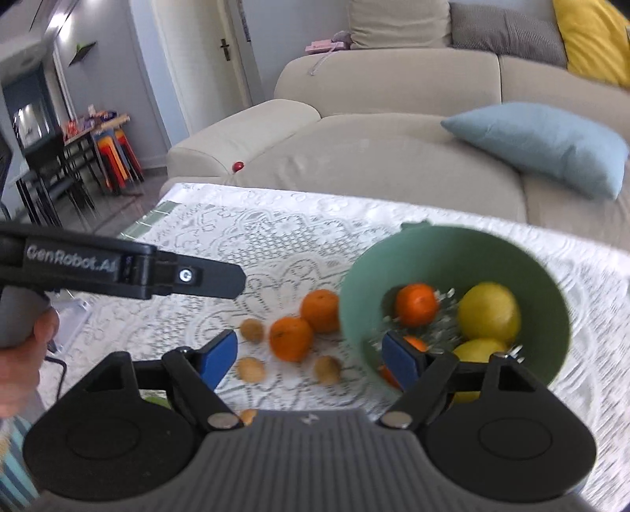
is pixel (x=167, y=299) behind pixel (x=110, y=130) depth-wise no
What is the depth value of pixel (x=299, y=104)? 113.0 cm
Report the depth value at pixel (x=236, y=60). 239.4 cm
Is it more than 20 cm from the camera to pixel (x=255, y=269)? yes
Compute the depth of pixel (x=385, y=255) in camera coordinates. 28.0 cm
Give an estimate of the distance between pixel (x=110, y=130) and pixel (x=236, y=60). 141.2 cm
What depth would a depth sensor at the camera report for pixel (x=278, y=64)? 131.8 cm
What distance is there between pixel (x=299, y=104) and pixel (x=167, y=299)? 105.0 cm
